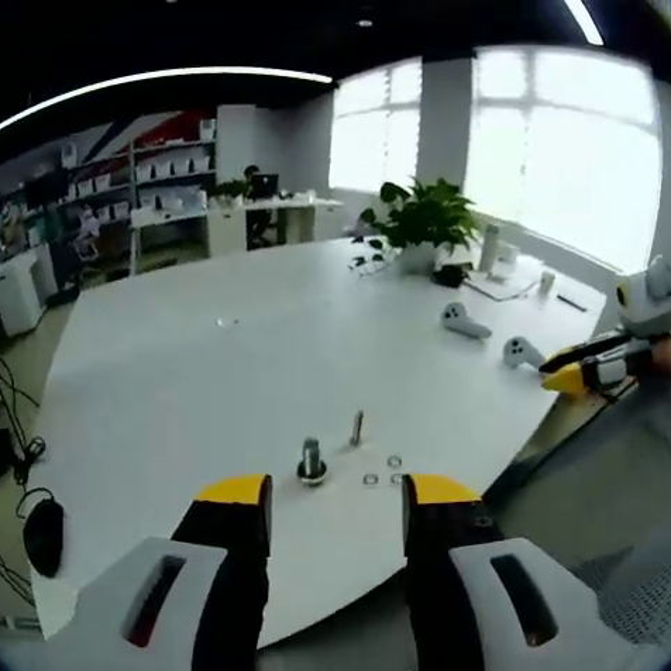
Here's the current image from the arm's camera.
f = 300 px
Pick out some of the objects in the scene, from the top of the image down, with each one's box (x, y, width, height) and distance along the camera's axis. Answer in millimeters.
black monitor: [250, 173, 29, 27]; 3542 mm
green potted plant: [354, 179, 124, 96]; 946 mm
white cabinet: [313, 204, 34, 37]; 3623 mm
white cabinet: [206, 209, 41, 49]; 2835 mm
white bottle: [478, 224, 22, 49]; 1084 mm
white game controller: [441, 302, 51, 38]; 677 mm
white game controller: [503, 337, 43, 32]; 563 mm
metal bolt: [302, 437, 21, 41]; 319 mm

